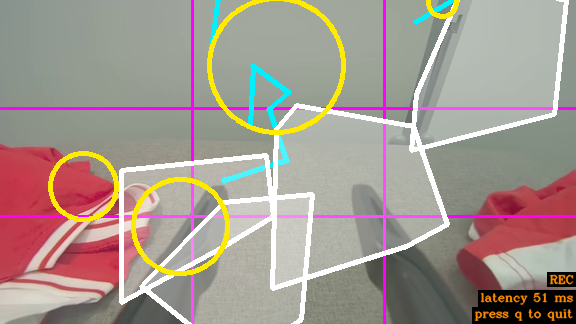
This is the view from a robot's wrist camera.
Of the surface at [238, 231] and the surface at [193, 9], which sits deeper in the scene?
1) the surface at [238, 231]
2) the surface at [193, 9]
2)
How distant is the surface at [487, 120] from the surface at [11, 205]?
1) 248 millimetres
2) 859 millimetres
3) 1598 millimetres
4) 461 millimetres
2)
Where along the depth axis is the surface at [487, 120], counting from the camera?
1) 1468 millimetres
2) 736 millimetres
2)
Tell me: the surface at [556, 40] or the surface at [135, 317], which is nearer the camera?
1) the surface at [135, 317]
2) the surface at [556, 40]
1)
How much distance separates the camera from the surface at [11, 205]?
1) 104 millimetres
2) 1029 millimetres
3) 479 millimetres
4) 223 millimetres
4)
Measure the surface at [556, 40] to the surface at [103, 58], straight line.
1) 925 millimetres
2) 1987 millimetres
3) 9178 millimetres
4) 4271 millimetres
1)
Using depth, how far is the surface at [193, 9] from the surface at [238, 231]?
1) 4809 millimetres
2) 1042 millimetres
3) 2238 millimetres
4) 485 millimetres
4)
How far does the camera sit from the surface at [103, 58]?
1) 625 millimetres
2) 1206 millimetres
1)
